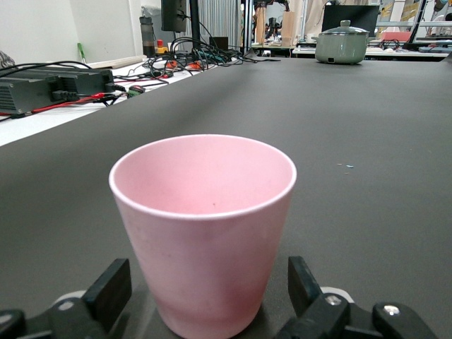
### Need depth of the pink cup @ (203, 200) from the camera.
About 15.4 cm

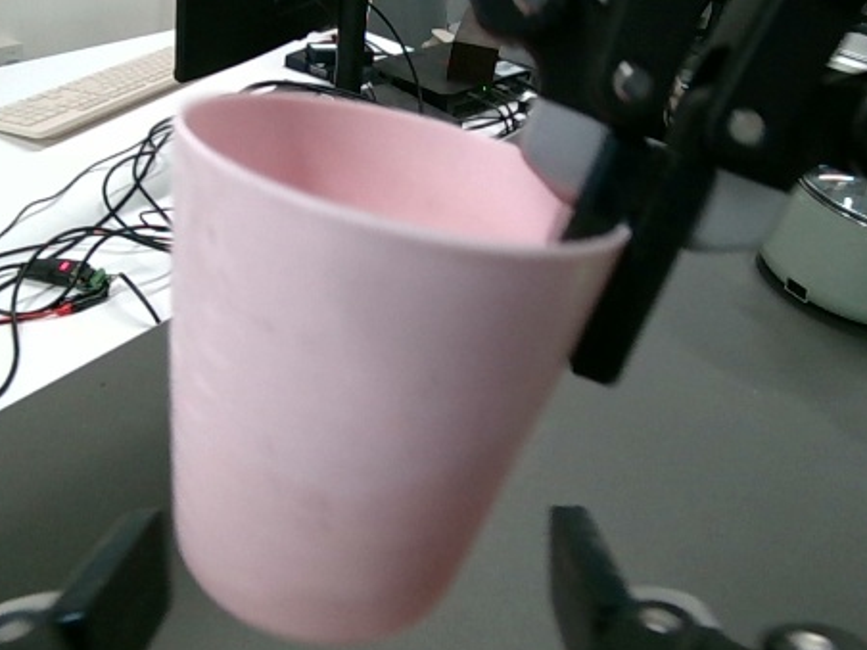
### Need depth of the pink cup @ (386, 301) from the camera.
About 10.3 cm

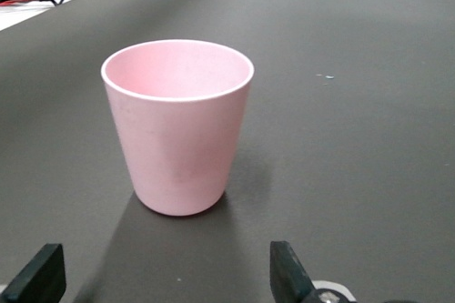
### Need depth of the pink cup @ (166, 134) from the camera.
About 15.9 cm

